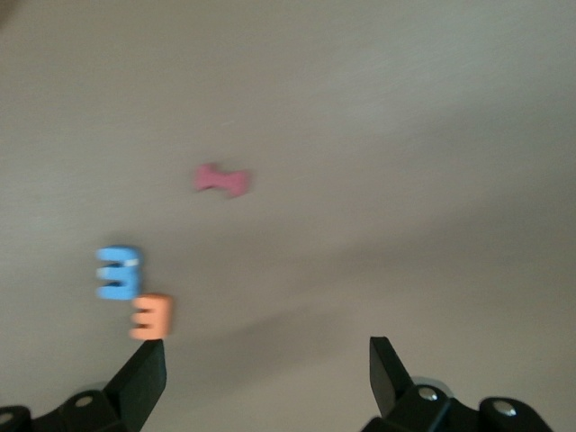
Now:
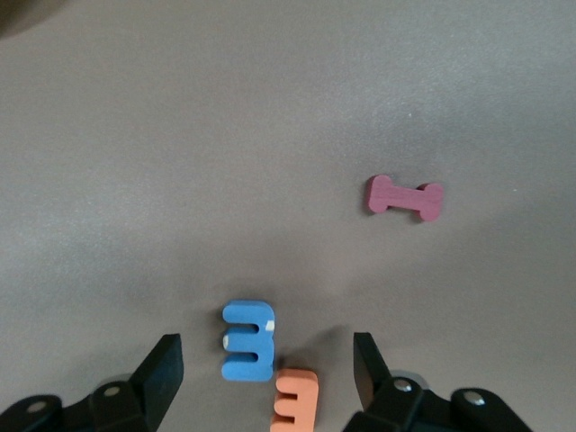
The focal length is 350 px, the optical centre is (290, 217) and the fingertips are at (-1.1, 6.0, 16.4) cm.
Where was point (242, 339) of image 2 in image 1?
[112, 271]
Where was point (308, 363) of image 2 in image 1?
[163, 290]
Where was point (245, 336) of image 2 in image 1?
[114, 269]
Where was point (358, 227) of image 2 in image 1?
[190, 199]
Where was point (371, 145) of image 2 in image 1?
[197, 143]
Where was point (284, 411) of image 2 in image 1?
[143, 321]
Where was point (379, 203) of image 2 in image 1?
[203, 184]
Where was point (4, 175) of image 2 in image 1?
out of view
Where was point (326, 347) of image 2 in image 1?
[175, 280]
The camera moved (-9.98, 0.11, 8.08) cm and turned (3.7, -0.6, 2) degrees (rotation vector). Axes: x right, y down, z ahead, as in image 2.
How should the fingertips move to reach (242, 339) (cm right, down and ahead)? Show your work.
Same point in image 1: (112, 271)
Lens distortion: small
Corrected for the turn = (112, 271) rotated by (-3.7, 0.6, -2) degrees = (117, 300)
Disparity in x = 117 - 242 = -125 px
Pixels from centre = 117 - 290 = -173 px
Depth = (focal length * move right - pixels from centre * move ahead) / disparity = (350 * (-9.98) - (-173) * 8.08) / (-125) = (-3493 - (-1397.84)) / (-125) = -2095.16 / (-125) = 16.8 cm
Right of the camera = (x - centre x) * depth / focal length = (242 - 290) * 16.8 / 350 = -2.3 cm
Down from the camera = (y - centre y) * depth / focal length = (339 - 217) * 16.8 / 350 = 5.9 cm
Offset = (right, down, depth) - fingertips = (-2.3, 5.9, 16.8) - (-1.1, 6.0, 16.4) = (-1.2, -0.1, 0.4) cm
Between the fingers? yes
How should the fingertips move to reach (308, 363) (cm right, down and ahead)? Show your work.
Same point in image 1: (163, 290)
Lens distortion: small
Corrected for the turn = (163, 290) rotated by (-3.7, 0.6, -2) degrees = (168, 318)
Disparity in x = 168 - 308 = -140 px
Pixels from centre = 168 - 290 = -122 px
Depth = (focal length * move right - pixels from centre * move ahead) / disparity = (350 * (-9.98) - (-122) * 8.08) / (-140) = (-3493 - (-985.76)) / (-140) = -2507.24 / (-140) = 17.9 cm
Right of the camera = (x - centre x) * depth / focal length = (308 - 290) * 17.9 / 350 = 0.9 cm
Down from the camera = (y - centre y) * depth / focal length = (363 - 217) * 17.9 / 350 = 7.5 cm
Offset = (right, down, depth) - fingertips = (0.9, 7.5, 17.9) - (-1.1, 6.0, 16.4) = (2.0, 1.5, 1.5) cm
Between the fingers? maybe
